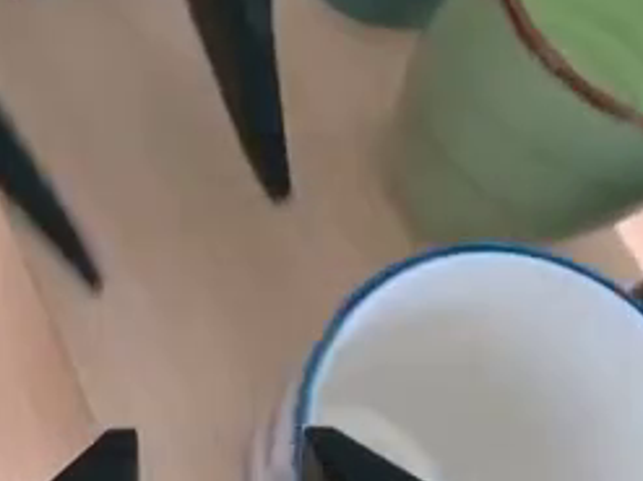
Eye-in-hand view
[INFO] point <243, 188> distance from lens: 28.5 cm
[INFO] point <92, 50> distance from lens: 28.9 cm
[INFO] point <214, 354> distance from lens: 25.9 cm
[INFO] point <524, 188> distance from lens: 23.5 cm
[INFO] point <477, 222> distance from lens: 26.3 cm
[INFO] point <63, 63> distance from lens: 28.3 cm
